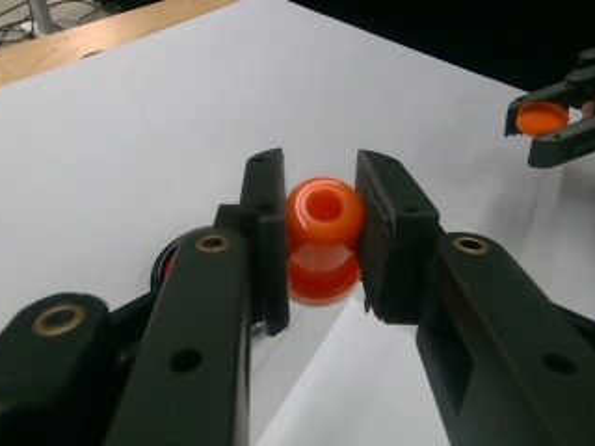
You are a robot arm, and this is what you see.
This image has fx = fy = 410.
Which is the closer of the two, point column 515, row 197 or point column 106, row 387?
point column 106, row 387
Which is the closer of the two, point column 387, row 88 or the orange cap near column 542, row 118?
the orange cap near column 542, row 118
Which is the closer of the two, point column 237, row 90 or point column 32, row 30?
point column 237, row 90
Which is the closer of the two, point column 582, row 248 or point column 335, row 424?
point column 335, row 424
